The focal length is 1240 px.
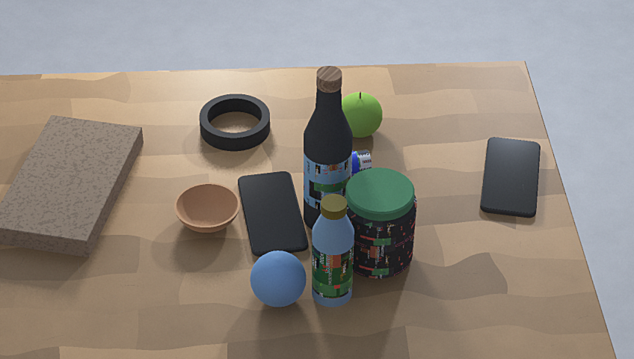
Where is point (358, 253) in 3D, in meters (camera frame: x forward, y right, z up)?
(1.500, 0.050, -0.090)

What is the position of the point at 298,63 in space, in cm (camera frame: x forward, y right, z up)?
(302.9, -4.5, 28.1)

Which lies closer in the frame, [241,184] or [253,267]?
[253,267]

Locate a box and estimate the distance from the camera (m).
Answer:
(69, 185), 1.604 m

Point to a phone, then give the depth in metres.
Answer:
[272,213], 1.599 metres

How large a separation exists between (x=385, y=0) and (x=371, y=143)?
158.0 centimetres

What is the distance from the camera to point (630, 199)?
8.775ft

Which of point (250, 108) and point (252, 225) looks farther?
point (250, 108)

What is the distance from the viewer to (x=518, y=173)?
166.1 centimetres

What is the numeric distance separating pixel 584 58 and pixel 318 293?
175.7 cm

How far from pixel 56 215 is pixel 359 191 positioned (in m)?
0.388

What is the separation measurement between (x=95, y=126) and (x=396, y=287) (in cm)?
48.2

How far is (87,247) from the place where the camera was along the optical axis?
153.6cm

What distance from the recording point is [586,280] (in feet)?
5.010

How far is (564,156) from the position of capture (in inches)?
109.37

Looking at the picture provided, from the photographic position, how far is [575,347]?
1.446 m

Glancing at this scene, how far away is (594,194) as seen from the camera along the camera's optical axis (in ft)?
8.812

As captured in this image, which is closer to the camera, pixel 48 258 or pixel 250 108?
pixel 48 258

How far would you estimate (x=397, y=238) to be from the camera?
1.479 meters
